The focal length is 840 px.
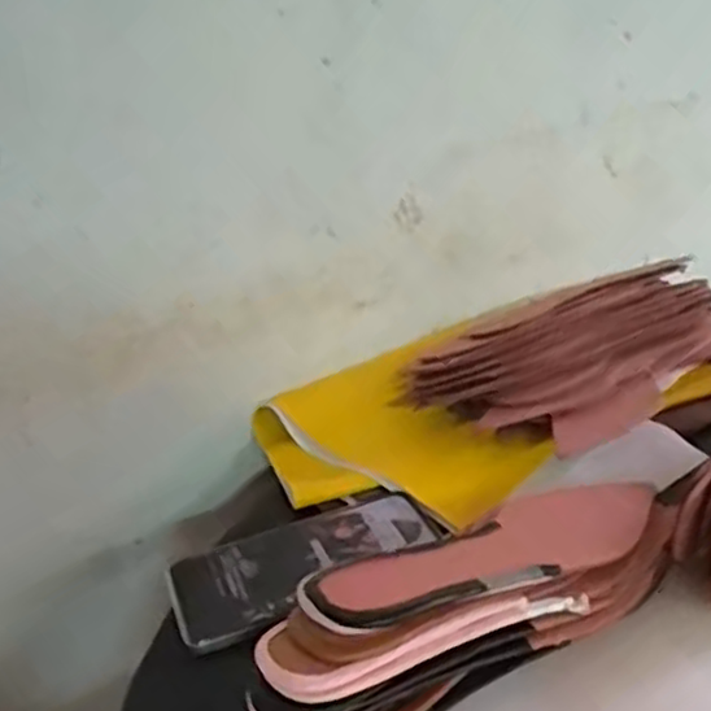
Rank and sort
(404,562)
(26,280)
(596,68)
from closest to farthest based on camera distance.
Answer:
(404,562) < (26,280) < (596,68)

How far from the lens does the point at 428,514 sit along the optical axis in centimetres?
54.5

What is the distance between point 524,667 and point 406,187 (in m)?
0.367

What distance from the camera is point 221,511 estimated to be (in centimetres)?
66.5

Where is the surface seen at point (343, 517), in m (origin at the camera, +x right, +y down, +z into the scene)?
(-0.008, 0.105, 0.540)

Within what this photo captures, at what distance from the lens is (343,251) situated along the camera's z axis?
63.9cm

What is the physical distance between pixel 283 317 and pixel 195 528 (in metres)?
0.184

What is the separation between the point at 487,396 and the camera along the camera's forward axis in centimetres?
60.6

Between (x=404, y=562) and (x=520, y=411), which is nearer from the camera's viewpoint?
(x=404, y=562)

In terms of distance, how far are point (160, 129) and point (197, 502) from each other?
0.948 feet

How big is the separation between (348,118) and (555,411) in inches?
10.04

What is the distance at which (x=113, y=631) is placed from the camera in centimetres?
66.3

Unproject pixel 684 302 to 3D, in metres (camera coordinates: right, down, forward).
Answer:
(0.258, -0.041, 0.664)

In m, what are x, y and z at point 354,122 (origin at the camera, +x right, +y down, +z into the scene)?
(-0.001, -0.168, 0.609)

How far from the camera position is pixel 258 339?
2.094 feet

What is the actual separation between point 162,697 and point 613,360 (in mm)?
395

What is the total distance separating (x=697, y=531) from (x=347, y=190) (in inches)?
13.09

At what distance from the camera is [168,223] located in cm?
56.7

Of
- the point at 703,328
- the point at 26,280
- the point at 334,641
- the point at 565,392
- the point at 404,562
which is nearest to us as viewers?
the point at 334,641

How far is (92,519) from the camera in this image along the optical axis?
626mm

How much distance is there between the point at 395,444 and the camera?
1.948 ft

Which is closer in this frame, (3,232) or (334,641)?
(334,641)

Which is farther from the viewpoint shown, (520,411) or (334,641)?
(520,411)
